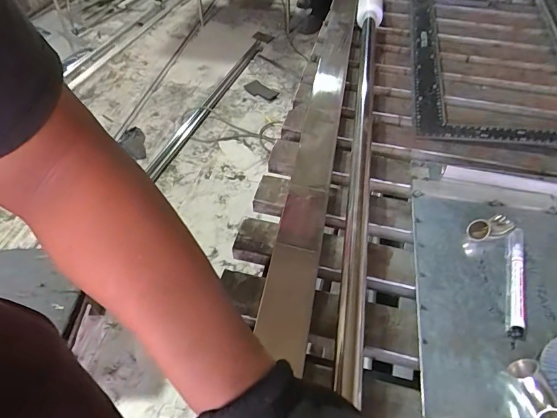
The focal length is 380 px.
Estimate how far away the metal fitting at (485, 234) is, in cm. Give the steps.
Edge pixels: (464, 253), (514, 223)
Physical span ≈ 6.5 cm
Span in pixels = √((514 − 464)² + (253 − 223)²) = 58 px
Distance = focal length × physical span / span in pixels = 380 × 6.5 / 58 = 42.6 cm
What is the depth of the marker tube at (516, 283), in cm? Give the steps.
Edge pixels: (516, 227), (515, 339)
Physical span ≈ 11.6 cm
Span in pixels = √((516 − 515)² + (339 − 227)²) = 112 px
Distance = focal length × physical span / span in pixels = 380 × 11.6 / 112 = 39.4 cm
